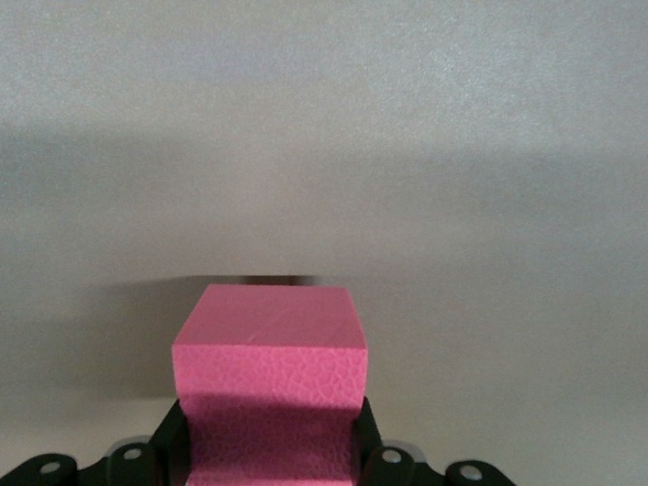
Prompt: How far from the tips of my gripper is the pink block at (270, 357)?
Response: 0.049 m

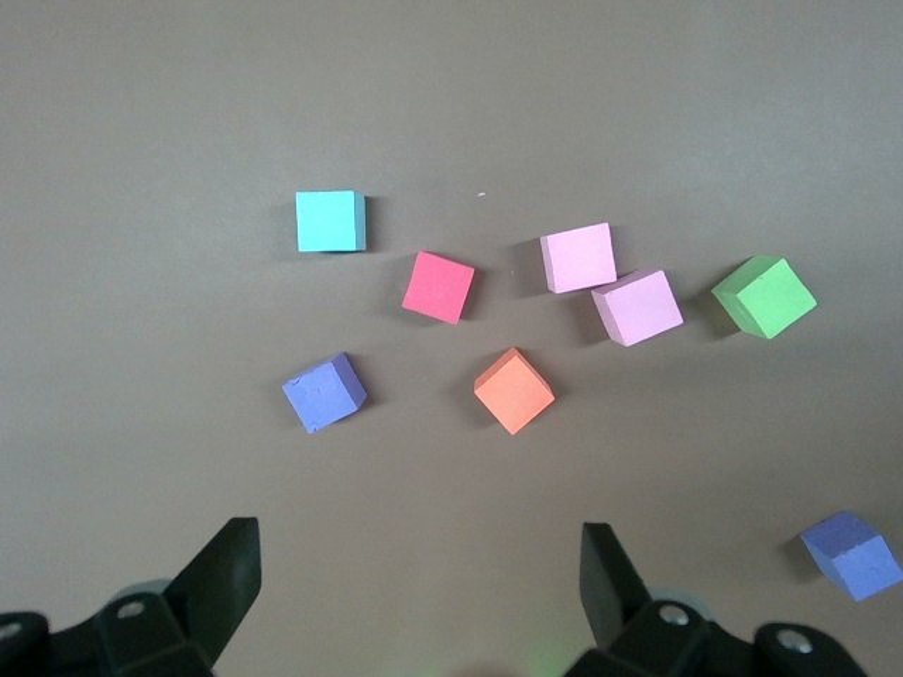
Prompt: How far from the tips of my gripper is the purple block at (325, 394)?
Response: 0.435 m

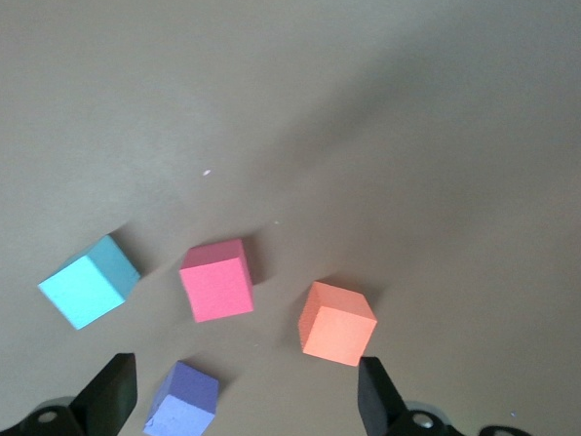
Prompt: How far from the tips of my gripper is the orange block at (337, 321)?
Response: 0.241 m

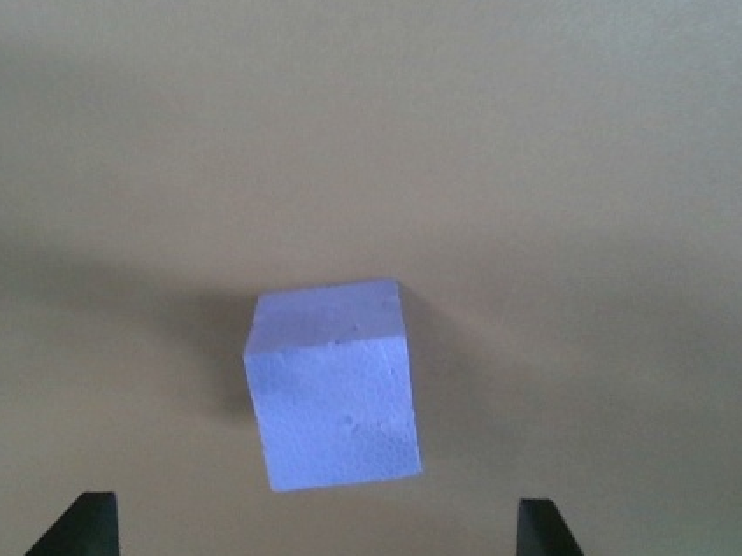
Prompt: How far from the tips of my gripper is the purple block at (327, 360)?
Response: 0.082 m

